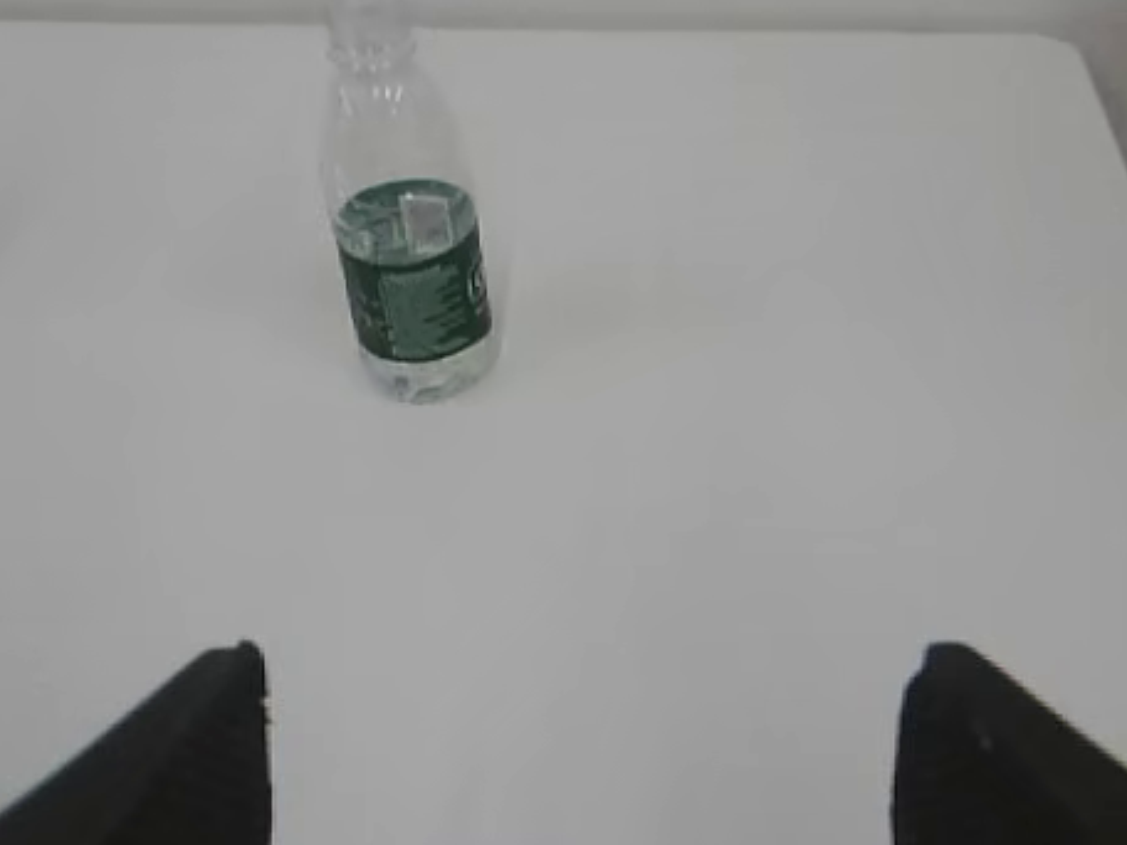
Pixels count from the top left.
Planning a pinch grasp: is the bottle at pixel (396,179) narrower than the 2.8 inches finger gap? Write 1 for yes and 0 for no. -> 1
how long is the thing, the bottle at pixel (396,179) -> 6.6 inches
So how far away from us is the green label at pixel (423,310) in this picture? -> 19.5 inches
